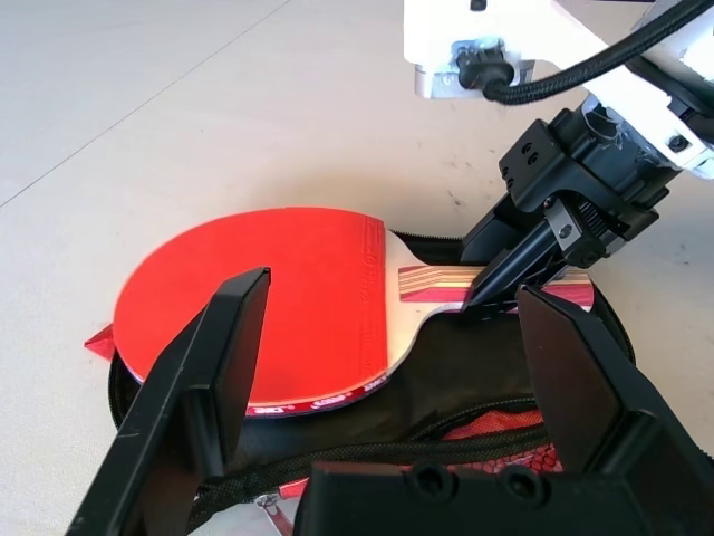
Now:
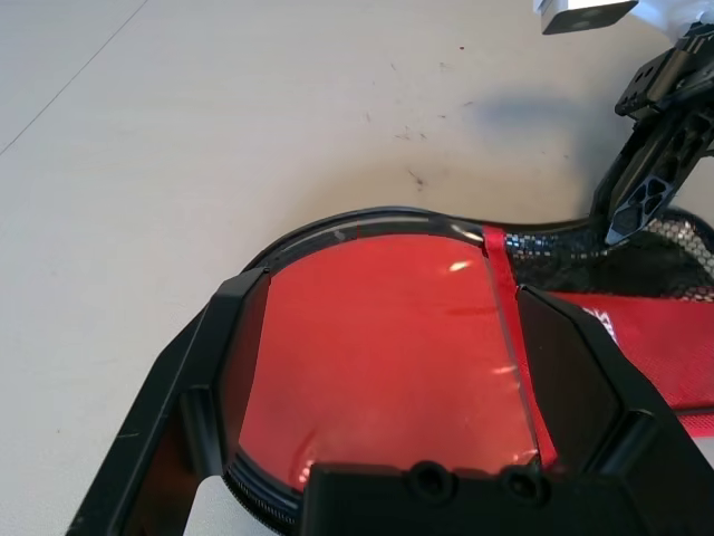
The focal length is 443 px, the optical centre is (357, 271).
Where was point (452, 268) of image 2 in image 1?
moved
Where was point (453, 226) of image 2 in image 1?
moved
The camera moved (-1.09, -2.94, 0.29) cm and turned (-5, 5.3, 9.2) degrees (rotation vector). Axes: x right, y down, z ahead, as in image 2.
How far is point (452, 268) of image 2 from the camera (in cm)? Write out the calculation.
Same point in image 1: it moved, so can't triangulate
Depth by eye: about 25.5 cm
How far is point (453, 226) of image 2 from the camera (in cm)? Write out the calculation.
Same point in image 1: it moved, so can't triangulate
Depth by eye: about 26.9 cm
